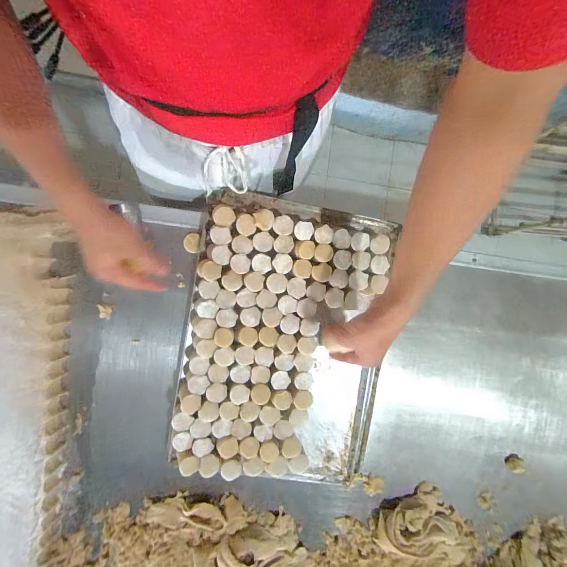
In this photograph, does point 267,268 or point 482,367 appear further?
point 482,367

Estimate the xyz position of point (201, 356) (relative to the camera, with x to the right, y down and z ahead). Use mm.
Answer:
(-130, 116, 463)

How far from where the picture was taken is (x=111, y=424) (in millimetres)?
507

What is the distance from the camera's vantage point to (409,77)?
3.494 ft

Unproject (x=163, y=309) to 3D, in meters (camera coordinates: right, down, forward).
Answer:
(-0.214, 0.046, 0.519)

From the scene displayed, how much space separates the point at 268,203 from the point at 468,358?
48.5 cm

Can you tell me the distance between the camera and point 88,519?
1.628 feet

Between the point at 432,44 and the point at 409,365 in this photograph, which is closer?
the point at 409,365

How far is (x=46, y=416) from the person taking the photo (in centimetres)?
46.7

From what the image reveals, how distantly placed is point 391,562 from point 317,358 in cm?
40.4

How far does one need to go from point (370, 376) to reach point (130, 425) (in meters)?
0.435

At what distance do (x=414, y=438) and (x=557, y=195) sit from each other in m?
1.582

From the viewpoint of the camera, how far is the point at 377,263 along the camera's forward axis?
1.620 feet

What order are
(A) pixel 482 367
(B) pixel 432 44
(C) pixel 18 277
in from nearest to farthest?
(C) pixel 18 277, (A) pixel 482 367, (B) pixel 432 44

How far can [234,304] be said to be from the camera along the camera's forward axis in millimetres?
473

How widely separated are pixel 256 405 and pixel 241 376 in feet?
0.172

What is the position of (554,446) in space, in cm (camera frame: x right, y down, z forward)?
(54.3, 32.6, 58.3)

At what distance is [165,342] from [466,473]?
0.630 m

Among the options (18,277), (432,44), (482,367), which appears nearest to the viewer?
(18,277)

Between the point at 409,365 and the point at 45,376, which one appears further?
the point at 409,365

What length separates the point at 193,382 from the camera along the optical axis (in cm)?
46.2

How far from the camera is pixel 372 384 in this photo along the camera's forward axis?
530 millimetres

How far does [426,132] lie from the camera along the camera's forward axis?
1.195 m
